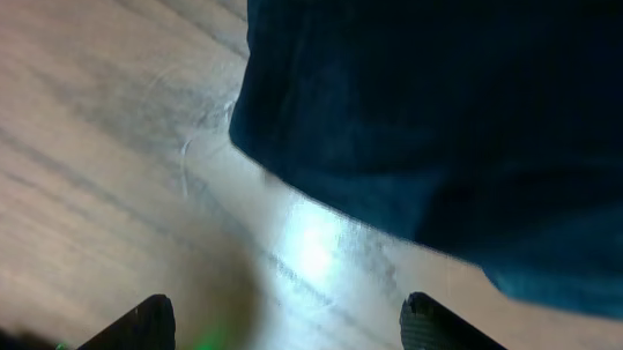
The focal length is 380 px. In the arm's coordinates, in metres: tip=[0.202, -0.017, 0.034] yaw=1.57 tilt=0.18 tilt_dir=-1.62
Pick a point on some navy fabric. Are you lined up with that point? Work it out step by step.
Navy fabric: at (445, 105)
Spot straight below the gripper: (309, 218)
Error right in the image ≈ 0.038 m
Error up in the image ≈ 0.046 m
Image right, in the arm's axes = (cos(yaw), sin(yaw)) = (cos(1.57), sin(1.57)) = (0.001, 1.000)
Image up, in the arm's axes = (-sin(yaw), cos(yaw)) = (-1.000, 0.001)
Move = error right × image right + error up × image up = 0.038 × (0.001, 1.000) + 0.046 × (-1.000, 0.001) = (-0.046, 0.038) m
New position = tip + move = (0.202, -0.017) + (-0.046, 0.038) = (0.156, 0.021) m
Length of the move = √((-0.046)² + 0.038²) = 0.060 m
Lined up (within 0.02 m)? 0.060 ≥ 0.02, so no
